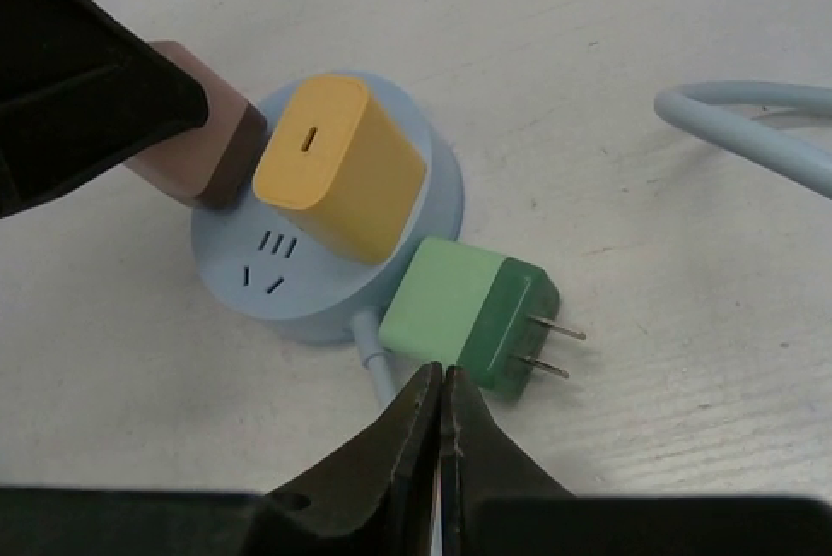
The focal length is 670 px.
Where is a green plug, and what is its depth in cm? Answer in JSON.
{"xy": [475, 308], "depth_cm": 20.2}
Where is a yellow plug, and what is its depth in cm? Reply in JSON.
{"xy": [342, 171], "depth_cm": 18.4}
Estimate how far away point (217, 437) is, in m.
0.251
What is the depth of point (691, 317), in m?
0.205
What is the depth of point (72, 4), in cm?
17.4
